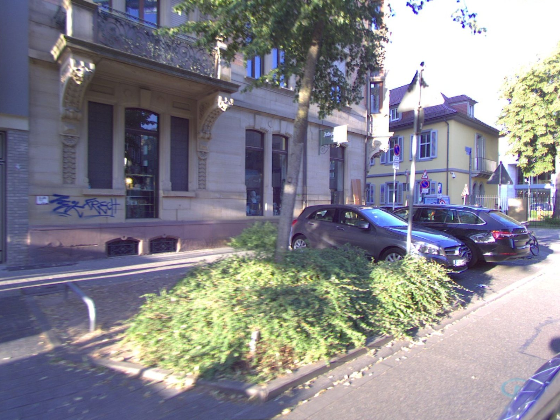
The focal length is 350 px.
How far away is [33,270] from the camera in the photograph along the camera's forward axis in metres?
6.82

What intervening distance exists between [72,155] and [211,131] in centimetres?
383

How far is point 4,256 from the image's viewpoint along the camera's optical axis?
7366 mm

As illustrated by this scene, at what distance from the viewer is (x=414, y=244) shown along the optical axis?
6.84 m

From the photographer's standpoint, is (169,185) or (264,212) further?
(264,212)

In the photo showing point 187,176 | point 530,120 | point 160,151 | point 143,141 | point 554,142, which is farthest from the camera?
point 554,142

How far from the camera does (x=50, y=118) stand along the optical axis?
7.59 m

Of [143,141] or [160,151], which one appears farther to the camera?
[143,141]

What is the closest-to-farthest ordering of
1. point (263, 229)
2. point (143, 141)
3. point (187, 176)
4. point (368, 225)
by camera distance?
point (368, 225)
point (187, 176)
point (263, 229)
point (143, 141)

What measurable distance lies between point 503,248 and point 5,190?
436 inches

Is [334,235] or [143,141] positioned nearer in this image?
[334,235]

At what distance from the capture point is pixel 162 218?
31.2 ft

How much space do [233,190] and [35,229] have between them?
553 cm

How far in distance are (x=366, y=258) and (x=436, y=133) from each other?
24242mm

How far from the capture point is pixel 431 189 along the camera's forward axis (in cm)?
2600

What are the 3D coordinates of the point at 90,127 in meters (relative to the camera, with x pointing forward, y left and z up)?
(8.32, 4.69, 1.97)

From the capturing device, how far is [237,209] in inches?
444

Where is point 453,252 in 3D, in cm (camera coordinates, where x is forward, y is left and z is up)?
(688, -332, -79)

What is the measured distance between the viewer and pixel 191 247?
10.0 meters

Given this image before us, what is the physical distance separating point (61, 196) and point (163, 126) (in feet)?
10.4

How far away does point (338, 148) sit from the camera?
612 inches

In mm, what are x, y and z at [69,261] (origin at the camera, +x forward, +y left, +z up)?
(7798, 4883, -1155)

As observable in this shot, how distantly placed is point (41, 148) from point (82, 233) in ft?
6.75
